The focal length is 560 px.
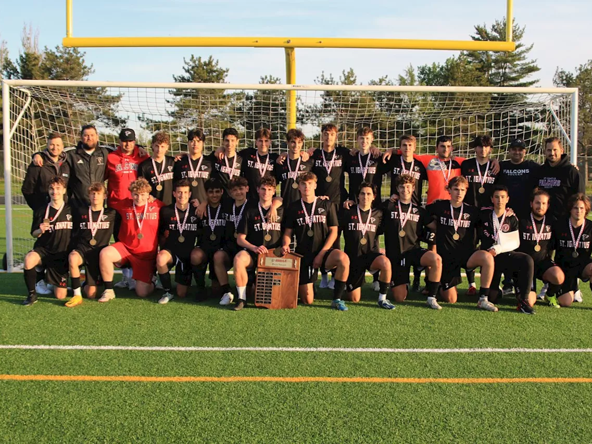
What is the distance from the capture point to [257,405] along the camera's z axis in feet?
10.9

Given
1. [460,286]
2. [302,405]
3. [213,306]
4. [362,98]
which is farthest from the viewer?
[362,98]

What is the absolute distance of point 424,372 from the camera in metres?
3.85

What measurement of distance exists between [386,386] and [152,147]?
162 inches

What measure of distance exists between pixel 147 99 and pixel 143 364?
15.1 feet

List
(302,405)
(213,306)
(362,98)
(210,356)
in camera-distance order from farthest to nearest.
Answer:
(362,98)
(213,306)
(210,356)
(302,405)

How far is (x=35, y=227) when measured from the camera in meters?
6.03

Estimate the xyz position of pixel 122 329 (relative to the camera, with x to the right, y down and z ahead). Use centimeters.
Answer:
(-149, 92, 484)

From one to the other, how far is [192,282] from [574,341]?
425 centimetres

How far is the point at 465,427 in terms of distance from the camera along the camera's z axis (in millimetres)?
3059

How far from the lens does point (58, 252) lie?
5970 millimetres

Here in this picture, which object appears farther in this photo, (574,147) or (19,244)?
(19,244)

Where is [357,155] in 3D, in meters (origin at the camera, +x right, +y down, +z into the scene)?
(0.72, -0.78, 6.58)

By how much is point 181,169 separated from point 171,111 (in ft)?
8.28

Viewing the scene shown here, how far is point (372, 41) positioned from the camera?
24.5 feet

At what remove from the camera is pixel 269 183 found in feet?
19.2

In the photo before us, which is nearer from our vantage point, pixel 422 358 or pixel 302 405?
pixel 302 405

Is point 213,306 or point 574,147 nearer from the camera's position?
point 213,306

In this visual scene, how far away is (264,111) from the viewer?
8.79 metres

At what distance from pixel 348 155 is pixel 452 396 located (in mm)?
3689

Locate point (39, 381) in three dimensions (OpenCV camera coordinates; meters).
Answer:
(-1.65, 1.03, 3.66)

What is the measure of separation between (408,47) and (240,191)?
10.7 ft

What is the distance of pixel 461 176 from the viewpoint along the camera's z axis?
5.98m
